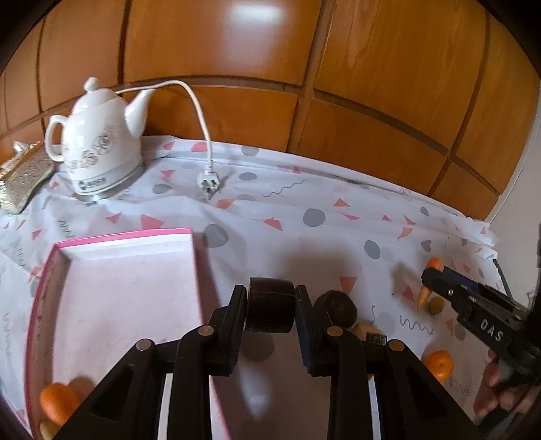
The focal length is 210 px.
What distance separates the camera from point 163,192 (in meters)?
0.263

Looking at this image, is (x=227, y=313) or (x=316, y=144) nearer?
(x=227, y=313)

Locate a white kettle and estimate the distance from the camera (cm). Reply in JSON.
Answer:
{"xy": [98, 152], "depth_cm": 20.7}

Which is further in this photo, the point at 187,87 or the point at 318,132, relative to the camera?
the point at 318,132

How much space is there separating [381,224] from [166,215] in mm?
309

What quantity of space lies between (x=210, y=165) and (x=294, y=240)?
0.511 feet

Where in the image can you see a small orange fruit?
(56, 403)

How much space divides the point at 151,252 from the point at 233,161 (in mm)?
229

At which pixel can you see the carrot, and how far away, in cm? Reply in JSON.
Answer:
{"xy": [434, 263], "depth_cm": 15.2}

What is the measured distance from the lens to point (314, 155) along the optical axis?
391mm

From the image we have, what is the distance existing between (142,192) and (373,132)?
429mm

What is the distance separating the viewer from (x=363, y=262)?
25.7 centimetres

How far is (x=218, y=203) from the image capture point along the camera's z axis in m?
0.269

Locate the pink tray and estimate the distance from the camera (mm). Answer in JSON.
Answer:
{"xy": [125, 237], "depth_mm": 181}

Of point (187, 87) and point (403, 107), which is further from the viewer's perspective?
point (403, 107)

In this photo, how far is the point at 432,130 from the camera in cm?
30.5

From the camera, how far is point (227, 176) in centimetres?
33.5

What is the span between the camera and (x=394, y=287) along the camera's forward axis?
0.237m

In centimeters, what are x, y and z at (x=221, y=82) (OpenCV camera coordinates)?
(-8.5, -27.6, 29.4)

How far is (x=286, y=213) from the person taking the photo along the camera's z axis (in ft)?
0.921

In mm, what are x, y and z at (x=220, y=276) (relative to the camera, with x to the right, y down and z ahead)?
(-46, 38, 190)
